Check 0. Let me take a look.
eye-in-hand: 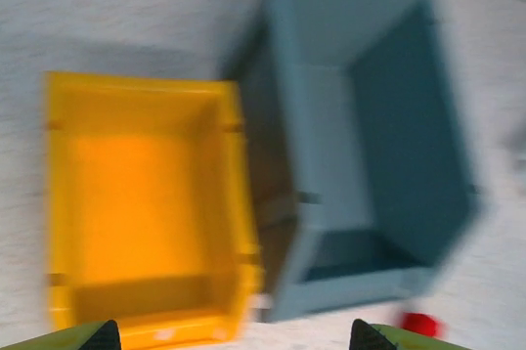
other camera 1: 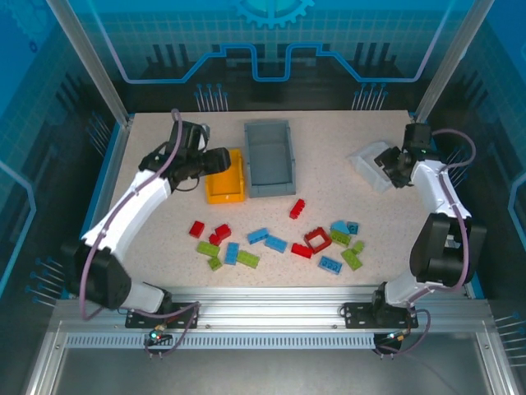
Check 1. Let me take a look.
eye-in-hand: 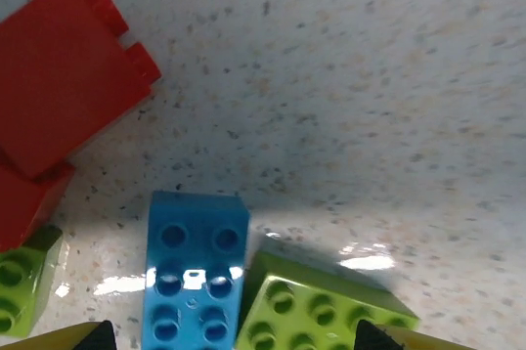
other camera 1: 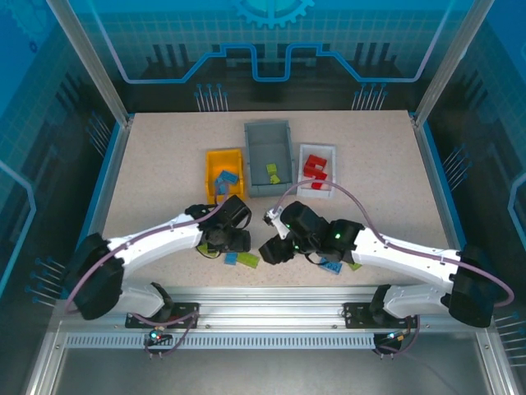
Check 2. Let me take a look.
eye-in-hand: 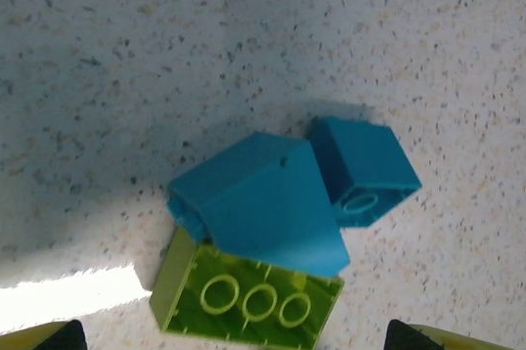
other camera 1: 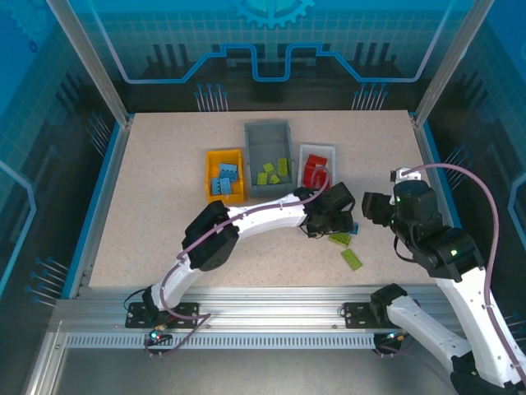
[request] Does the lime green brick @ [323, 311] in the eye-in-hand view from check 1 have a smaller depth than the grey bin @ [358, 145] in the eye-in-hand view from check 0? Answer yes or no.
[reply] yes
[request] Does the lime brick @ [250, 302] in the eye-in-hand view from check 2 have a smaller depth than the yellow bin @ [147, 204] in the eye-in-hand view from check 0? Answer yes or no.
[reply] yes
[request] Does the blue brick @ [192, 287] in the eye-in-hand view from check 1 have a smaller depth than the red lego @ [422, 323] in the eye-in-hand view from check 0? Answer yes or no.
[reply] yes
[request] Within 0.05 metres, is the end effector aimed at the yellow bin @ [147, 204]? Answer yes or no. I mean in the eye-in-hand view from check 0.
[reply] no
